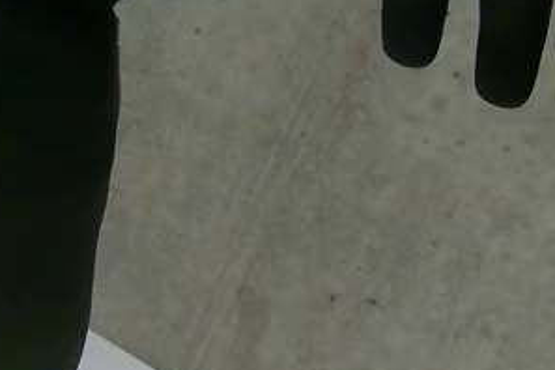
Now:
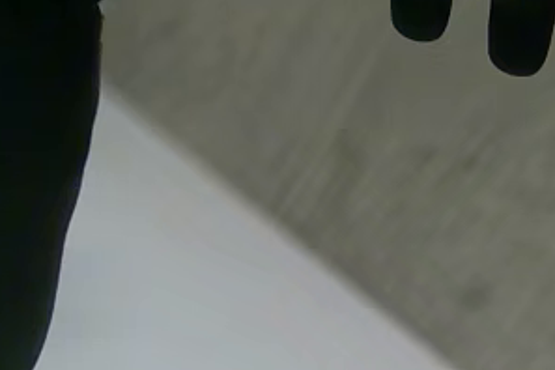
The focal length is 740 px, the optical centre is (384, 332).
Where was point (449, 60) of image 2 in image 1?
[339, 208]
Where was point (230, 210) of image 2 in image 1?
out of view
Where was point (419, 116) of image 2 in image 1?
[317, 264]
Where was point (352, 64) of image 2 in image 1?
[245, 221]
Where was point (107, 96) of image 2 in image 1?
out of view
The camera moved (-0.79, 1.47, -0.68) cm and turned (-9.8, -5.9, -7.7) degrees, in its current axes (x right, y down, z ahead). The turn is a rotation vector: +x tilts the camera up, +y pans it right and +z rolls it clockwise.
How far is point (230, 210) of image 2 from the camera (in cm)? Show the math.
In image 1: out of view, so can't triangulate
Estimated depth ~ 72.3 cm
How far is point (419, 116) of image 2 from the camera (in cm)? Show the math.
In image 1: (317, 264)
Lens distortion: small
Corrected for the turn = (317, 264) rotated by (9.8, 5.9, 7.7) degrees = (411, 130)
Parallax in y = 130 - 116 = 14 px
Pixels from centre = 130 - 332 = -202 px
Depth = (focal length * move down - pixels from centre * move ahead) / parallax = (740 * 1.47 - (-202) * (-0.68)) / 14 = (1087.8 - 137.36) / 14 = 950.44 / 14 = 67.9 cm
